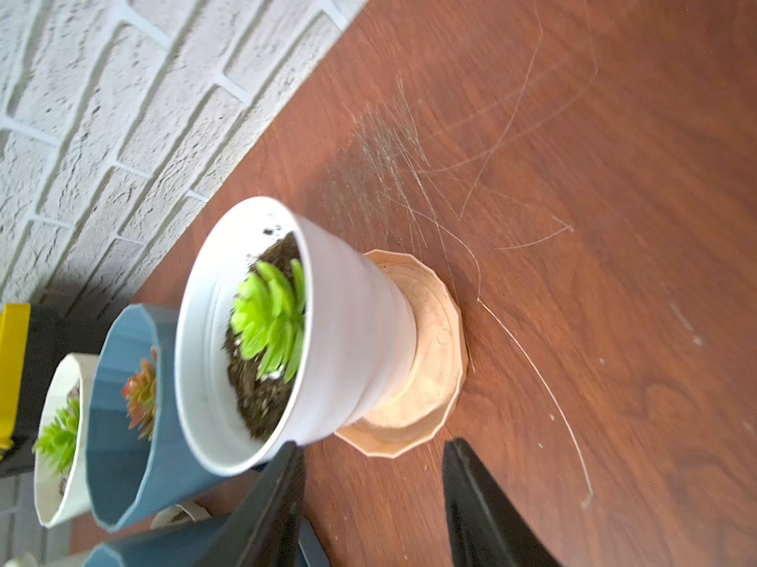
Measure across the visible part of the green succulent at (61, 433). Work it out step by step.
True span: about 6.9 cm
Edges: (49, 464), (76, 397)
Span in pixels = sqrt((76 - 49)^2 + (464 - 397)^2) = 72 px
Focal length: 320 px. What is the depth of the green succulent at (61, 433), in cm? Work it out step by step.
Distance from the camera = focal length * true span / span in pixels = 320 * 6.9 / 72 = 30.7 cm
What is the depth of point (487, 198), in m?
0.22
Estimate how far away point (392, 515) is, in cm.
22.5
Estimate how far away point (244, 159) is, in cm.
43.3
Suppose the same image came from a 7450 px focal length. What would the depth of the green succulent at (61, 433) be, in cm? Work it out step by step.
Distance from the camera = focal length * true span / span in pixels = 7450 * 6.9 / 72 = 714.0 cm
